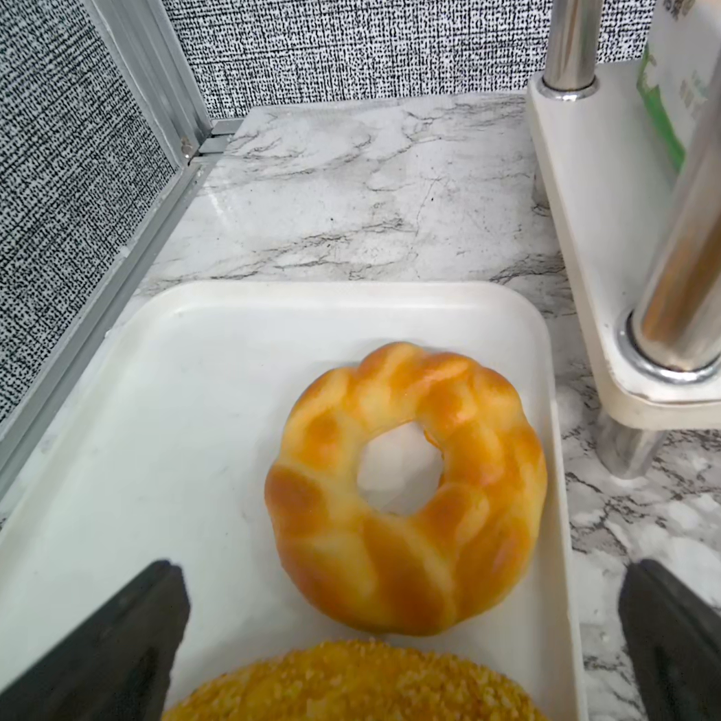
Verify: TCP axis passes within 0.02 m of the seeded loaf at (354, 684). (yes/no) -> no
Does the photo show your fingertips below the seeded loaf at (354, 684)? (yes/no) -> no
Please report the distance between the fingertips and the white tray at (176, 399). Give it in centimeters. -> 17.0 cm
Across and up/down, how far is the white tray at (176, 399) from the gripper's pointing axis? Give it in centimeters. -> left 10.6 cm, down 4.8 cm
